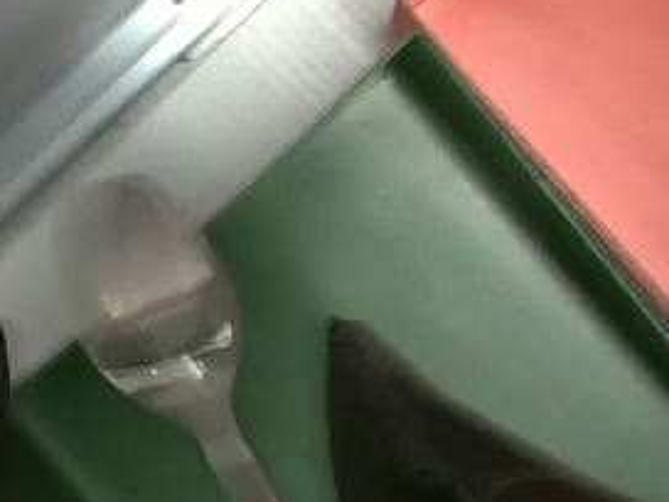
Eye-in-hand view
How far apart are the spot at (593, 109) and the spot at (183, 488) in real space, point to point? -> Approximately 18.4 centimetres
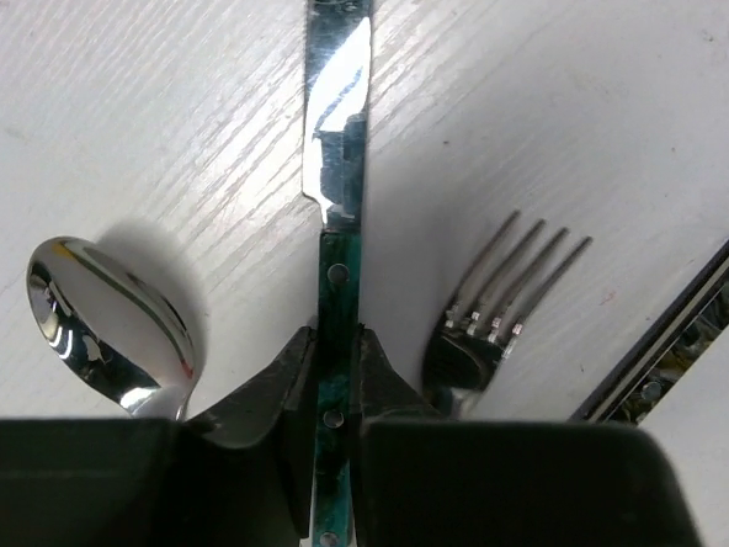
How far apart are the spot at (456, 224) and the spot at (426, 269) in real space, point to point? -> Approximately 1.5 centimetres
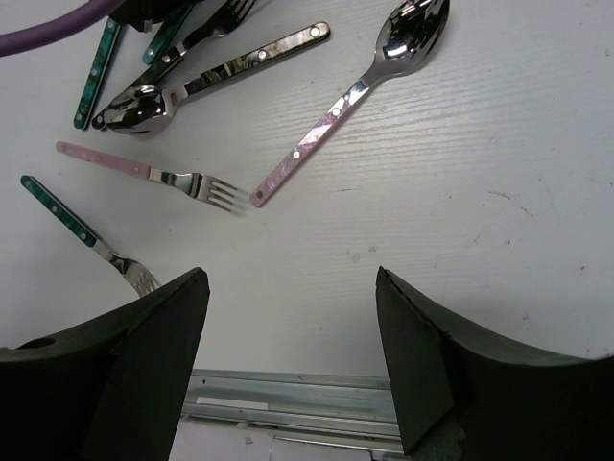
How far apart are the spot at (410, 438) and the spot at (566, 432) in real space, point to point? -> Approximately 6.4 centimetres
